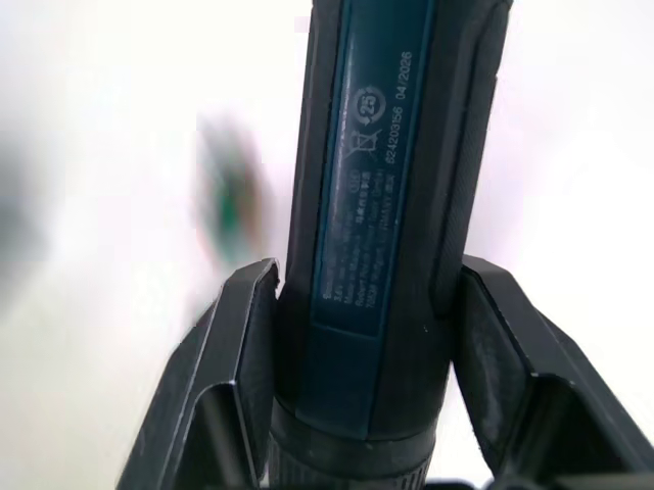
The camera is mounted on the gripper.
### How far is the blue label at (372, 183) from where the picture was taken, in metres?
0.068 m

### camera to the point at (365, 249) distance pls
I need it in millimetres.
71 mm

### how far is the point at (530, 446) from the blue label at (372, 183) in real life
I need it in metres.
0.049 m

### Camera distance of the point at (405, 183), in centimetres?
6.7 cm

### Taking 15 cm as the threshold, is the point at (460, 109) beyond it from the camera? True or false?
False

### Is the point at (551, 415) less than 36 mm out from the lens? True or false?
False

